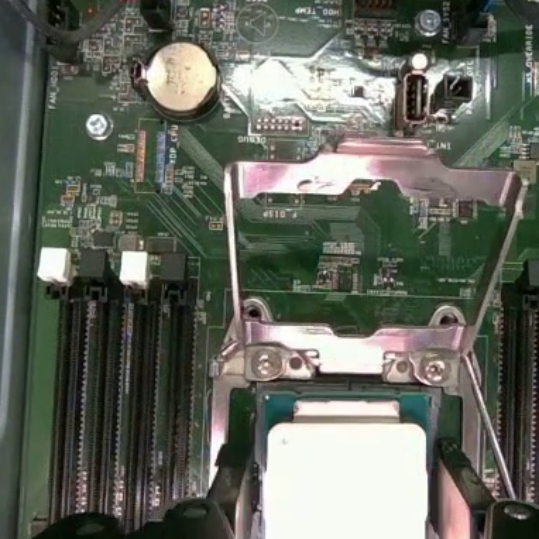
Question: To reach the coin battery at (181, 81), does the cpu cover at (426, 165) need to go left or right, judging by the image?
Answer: left

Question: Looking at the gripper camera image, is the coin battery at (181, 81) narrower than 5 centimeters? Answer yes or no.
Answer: yes

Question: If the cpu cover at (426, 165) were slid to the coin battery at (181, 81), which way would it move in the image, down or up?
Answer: up

